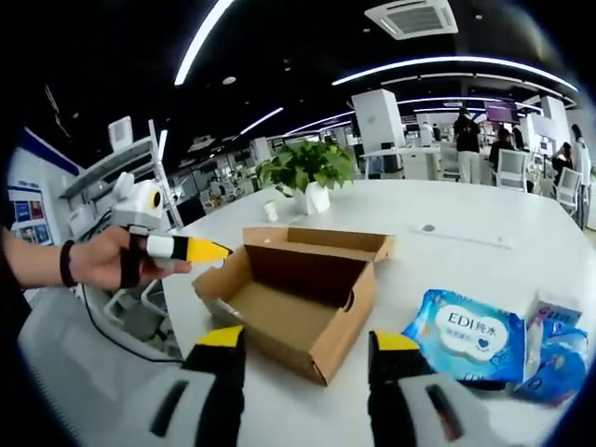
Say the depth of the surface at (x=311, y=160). I'd estimate 25.9 inches.
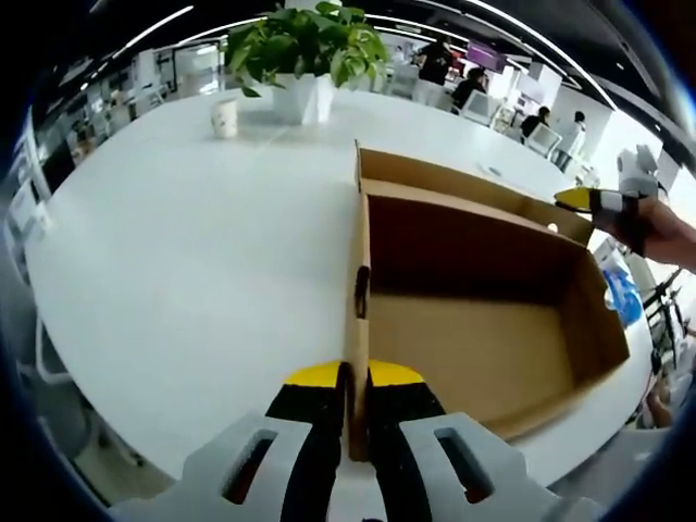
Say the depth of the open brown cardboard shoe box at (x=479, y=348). I'd estimate 6.7 inches.
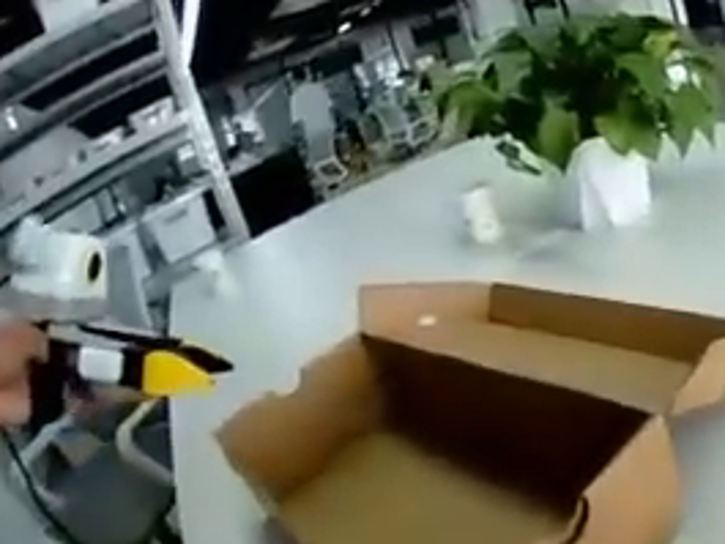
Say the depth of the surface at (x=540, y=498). I'd estimate 13.2 inches.
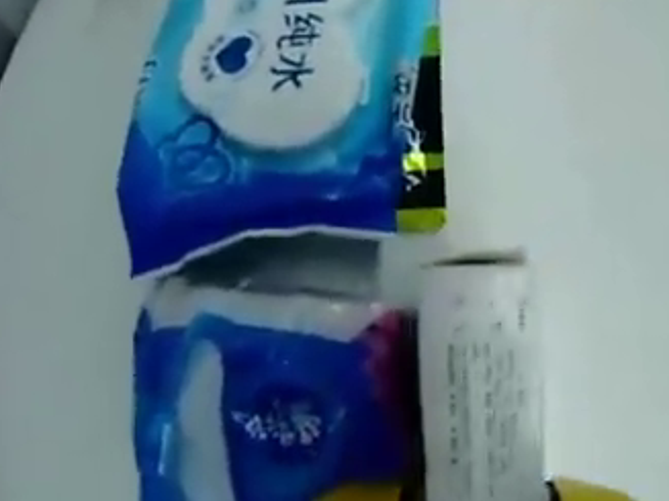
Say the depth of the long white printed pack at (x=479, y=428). I'd estimate 3.3 inches.
